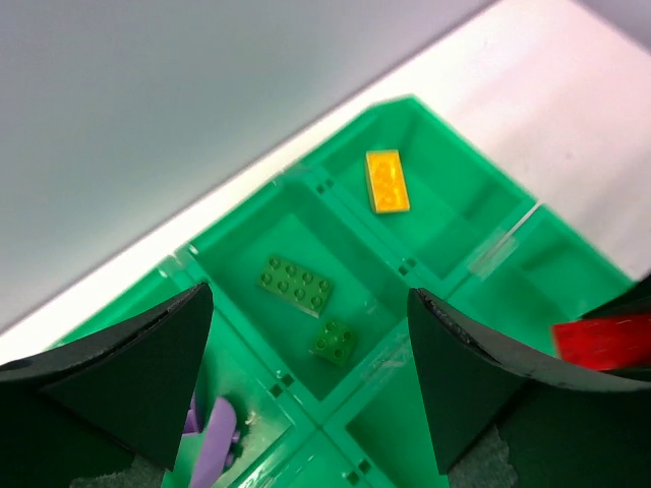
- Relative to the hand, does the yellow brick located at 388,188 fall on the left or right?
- Right
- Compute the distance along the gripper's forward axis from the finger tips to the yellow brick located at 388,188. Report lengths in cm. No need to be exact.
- 20 cm
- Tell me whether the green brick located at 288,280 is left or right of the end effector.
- Left
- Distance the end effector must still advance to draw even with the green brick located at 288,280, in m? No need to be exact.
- 0.12 m
